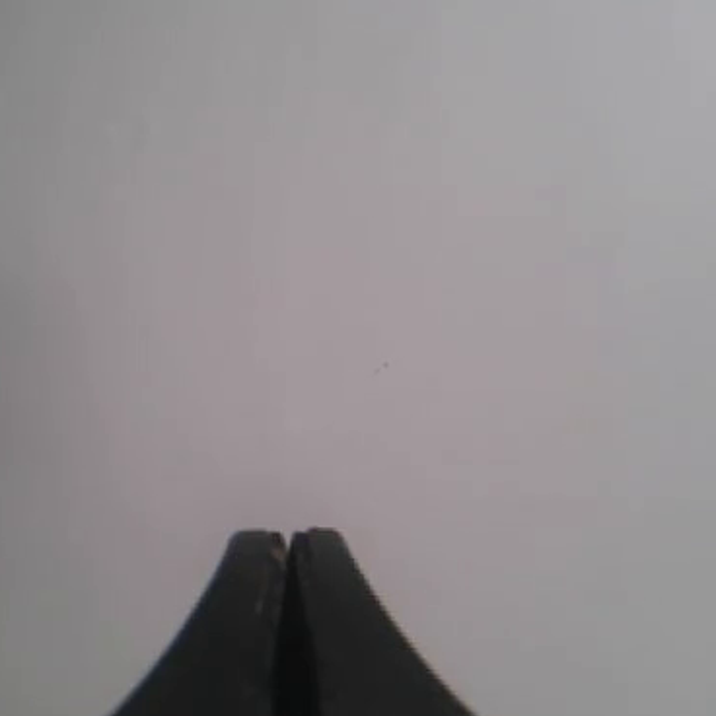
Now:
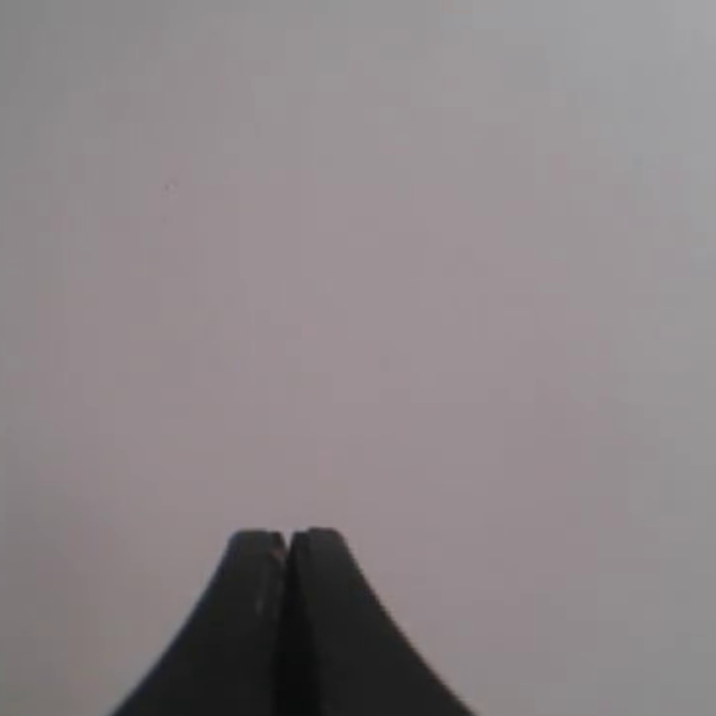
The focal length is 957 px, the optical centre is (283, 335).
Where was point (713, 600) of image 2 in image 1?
out of view
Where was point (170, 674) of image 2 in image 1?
on the gripper
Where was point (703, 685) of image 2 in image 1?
out of view
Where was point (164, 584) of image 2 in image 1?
out of view
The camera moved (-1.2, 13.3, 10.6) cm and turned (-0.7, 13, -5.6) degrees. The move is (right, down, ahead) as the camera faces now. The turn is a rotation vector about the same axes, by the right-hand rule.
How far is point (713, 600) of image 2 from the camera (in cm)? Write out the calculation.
In image 1: out of view, so can't triangulate
Depth by eye: about 60.2 cm
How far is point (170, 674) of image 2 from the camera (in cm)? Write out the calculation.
In image 1: it moves with the camera, so can't triangulate
Depth by eye: about 8.5 cm
